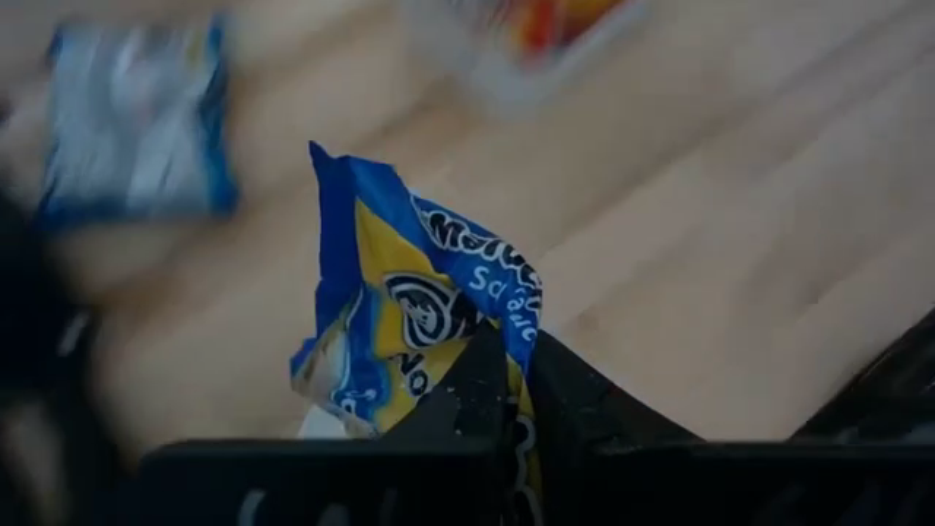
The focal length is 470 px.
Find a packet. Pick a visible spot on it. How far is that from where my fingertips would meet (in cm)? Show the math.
Where the fingertips would meet: at (515, 350), depth ≈ 11.0 cm
Packet: at (138, 155), depth ≈ 27.4 cm
Forward = object depth - fingertip depth = 27.4 - 11.0 = 16.4 cm
Right of the fingertips ≈ -20.5 cm
Down from the fingertips ≈ -8.5 cm
Total distance = √(forward² + right² + down²) = √(16.4² + (-20.5)² + (-8.5)²) = 27.6 cm
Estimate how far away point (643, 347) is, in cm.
32.6
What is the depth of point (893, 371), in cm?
32.8
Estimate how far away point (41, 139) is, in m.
0.301
